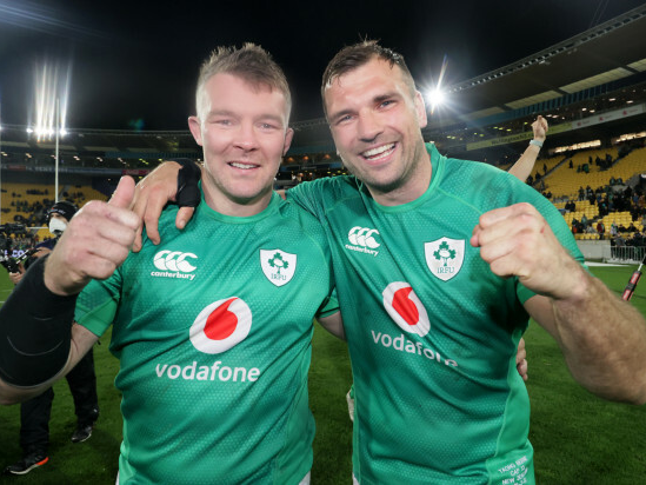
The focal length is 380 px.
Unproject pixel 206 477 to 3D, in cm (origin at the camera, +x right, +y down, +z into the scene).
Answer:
(-48, 97, 156)

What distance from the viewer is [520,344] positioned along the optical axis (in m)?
1.97

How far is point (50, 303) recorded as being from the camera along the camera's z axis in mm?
1190

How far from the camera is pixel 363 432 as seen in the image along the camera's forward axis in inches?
76.4

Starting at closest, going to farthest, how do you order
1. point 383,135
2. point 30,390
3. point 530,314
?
point 30,390, point 530,314, point 383,135

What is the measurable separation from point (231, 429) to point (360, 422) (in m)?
0.70

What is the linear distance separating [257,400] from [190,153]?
49715 mm

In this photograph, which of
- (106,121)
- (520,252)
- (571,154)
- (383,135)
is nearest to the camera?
(520,252)

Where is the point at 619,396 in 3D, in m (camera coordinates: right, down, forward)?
(0.99, 0.51, 1.28)

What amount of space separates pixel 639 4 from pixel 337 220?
107 ft

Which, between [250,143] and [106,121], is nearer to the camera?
[250,143]

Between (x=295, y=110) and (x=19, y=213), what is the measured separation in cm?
3209

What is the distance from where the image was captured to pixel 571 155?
32948mm

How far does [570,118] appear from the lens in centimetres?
3056

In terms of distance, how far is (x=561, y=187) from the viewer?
101 ft

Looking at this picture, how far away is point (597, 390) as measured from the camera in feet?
4.19

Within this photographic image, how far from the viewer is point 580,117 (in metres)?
29.5

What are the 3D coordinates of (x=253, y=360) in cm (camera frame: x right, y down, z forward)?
(-30, 51, 164)

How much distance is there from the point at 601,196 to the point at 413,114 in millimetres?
29562

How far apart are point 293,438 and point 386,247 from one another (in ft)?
3.31

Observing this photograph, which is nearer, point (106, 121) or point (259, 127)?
point (259, 127)

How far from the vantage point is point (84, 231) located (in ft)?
3.63

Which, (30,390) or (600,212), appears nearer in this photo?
(30,390)
